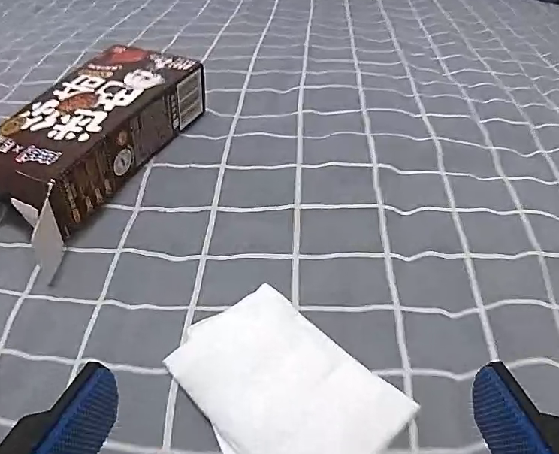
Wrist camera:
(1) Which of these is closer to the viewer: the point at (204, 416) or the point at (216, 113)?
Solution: The point at (204, 416)
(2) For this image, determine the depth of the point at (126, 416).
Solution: 17.5 cm
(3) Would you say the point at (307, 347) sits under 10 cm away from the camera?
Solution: No
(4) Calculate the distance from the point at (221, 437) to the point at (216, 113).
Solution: 25.8 cm
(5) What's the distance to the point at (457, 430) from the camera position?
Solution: 17.4 cm
